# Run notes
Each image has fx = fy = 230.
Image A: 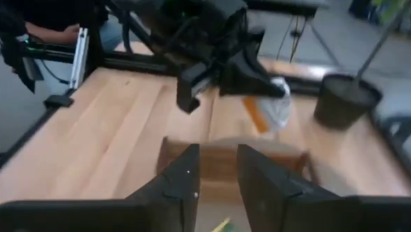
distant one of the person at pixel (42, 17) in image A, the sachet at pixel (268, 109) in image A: person
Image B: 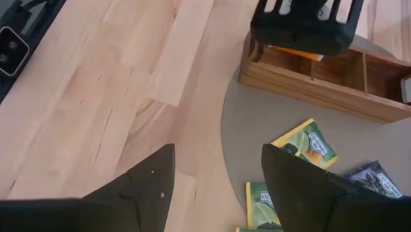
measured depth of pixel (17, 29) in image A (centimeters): 59
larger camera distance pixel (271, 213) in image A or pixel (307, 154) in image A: pixel (307, 154) in image A
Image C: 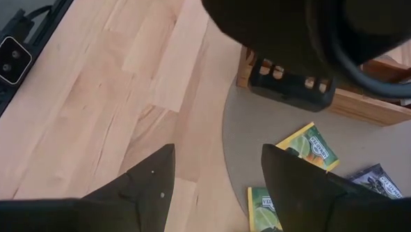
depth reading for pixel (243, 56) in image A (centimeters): 29
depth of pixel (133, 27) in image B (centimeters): 32
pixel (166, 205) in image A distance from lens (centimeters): 4
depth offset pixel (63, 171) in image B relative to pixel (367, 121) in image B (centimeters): -10
